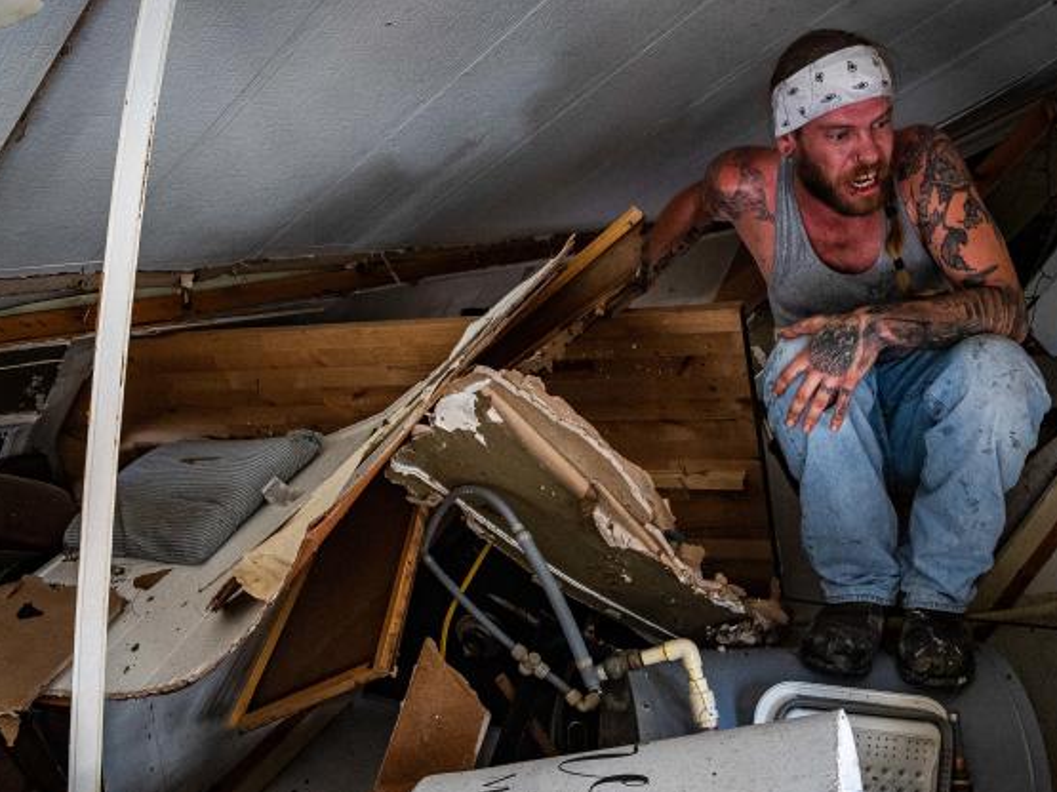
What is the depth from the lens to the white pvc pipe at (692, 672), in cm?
219.9
